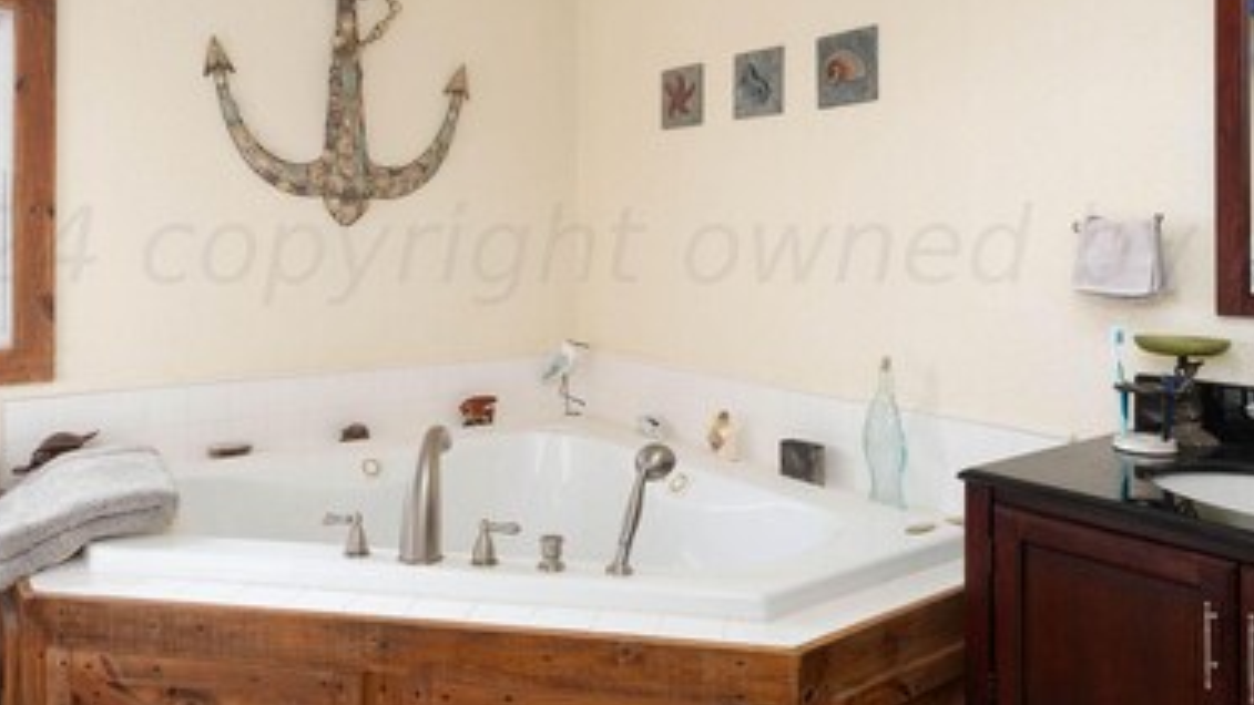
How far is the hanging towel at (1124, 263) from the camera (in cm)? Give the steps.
Edge pixels: (1073, 261), (1163, 261)
Actual size ≈ 19.5 cm
Size in the image = 1163 − 1073 = 90 px
Focal length ≈ 950 px
Depth = focal length × actual size / size in the image = 950 × 19.5 / 90 = 205.8 cm
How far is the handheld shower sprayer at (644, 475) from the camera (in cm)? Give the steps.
Edge pixels: (660, 441), (627, 576)
Actual size ≈ 32.2 cm
Size in the image = √((660 − 627)² + (576 − 441)²) = 139 px
Depth = focal length × actual size / size in the image = 950 × 32.2 / 139 = 220.1 cm
